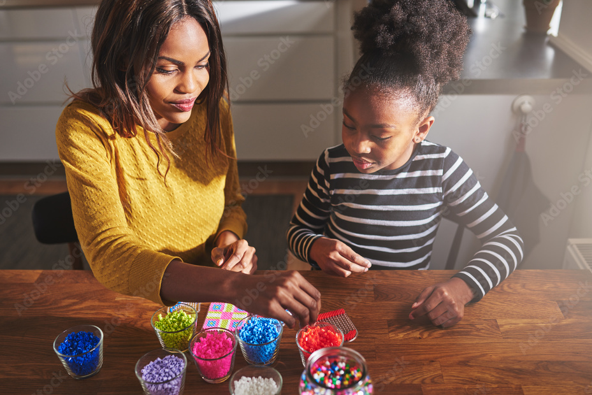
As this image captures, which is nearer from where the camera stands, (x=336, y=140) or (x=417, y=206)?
(x=417, y=206)

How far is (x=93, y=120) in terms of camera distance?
1.09m

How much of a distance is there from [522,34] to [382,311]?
1.64 meters

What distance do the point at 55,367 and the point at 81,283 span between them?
251mm

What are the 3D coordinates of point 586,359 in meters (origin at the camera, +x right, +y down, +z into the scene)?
(0.53, 0.29, 0.88)

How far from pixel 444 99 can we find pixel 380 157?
0.69 m

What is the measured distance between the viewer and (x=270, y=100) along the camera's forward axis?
9.59ft

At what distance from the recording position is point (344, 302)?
102cm

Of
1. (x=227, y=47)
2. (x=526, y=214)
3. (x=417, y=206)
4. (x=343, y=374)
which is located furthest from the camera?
(x=227, y=47)

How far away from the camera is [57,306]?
1040 mm

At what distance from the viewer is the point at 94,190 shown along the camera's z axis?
104 centimetres

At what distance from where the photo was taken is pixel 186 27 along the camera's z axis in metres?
1.02

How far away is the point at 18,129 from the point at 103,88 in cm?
236

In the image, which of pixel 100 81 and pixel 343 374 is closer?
pixel 343 374

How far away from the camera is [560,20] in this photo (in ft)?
6.30

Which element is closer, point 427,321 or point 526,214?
point 427,321

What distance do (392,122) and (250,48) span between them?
1.92m

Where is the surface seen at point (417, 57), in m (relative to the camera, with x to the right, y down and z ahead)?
(0.26, -0.30, 1.03)

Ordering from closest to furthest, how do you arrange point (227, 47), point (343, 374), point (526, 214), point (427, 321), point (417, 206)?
point (343, 374)
point (427, 321)
point (417, 206)
point (526, 214)
point (227, 47)

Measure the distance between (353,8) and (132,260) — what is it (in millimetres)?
2086

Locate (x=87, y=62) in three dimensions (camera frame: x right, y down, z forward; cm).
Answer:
(-120, -78, 279)

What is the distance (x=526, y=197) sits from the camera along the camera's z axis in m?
1.76

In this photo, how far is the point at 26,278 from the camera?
112 centimetres
